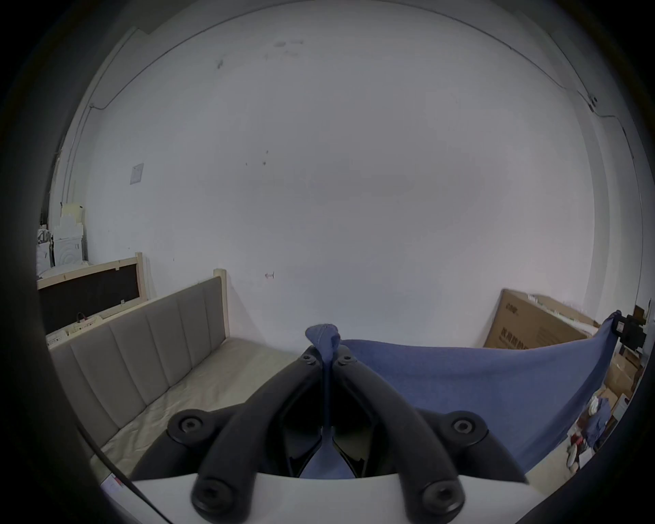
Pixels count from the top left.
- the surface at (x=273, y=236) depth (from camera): 877 mm
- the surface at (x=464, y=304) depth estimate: 811 mm
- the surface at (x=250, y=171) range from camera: 837 mm
